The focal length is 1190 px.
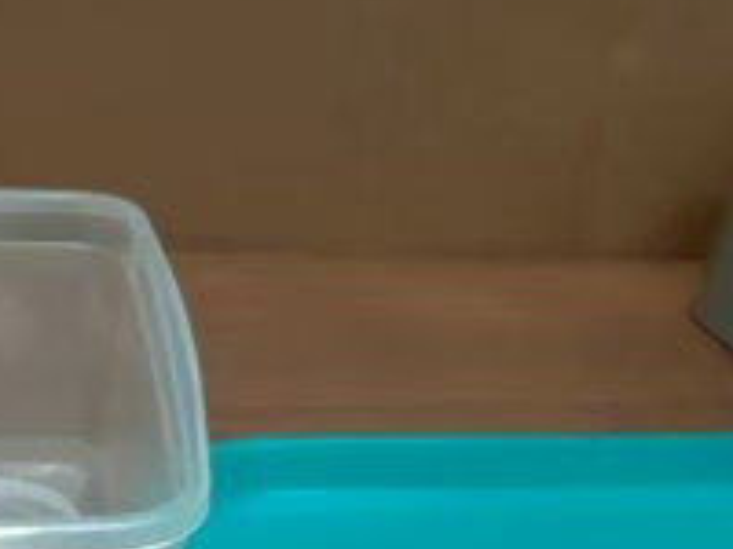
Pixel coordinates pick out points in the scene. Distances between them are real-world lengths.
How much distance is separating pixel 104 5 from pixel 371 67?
13.2 centimetres

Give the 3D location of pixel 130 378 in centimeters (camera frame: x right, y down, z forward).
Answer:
(-6.8, 3.0, 33.8)

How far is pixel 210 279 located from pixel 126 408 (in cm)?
26.0

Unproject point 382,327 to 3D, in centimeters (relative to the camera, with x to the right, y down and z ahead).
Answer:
(0.7, 2.6, 57.1)

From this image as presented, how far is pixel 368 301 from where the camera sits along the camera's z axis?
595 millimetres

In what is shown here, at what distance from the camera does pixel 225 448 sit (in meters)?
0.419

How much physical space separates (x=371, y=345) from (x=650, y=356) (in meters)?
0.138

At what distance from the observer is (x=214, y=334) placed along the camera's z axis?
540mm

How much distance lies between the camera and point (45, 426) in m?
0.401

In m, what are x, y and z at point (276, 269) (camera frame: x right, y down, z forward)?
(-0.046, -0.002, 0.615)

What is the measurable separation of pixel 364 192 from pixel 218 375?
16.5 centimetres

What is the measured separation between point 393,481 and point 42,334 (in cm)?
13.8

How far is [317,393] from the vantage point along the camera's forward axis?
501 mm

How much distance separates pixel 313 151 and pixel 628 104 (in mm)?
170

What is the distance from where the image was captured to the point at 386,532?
1.350 feet

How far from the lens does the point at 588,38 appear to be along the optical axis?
2.066ft

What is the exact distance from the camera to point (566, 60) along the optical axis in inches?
24.87

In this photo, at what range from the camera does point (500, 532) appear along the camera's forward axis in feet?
1.378
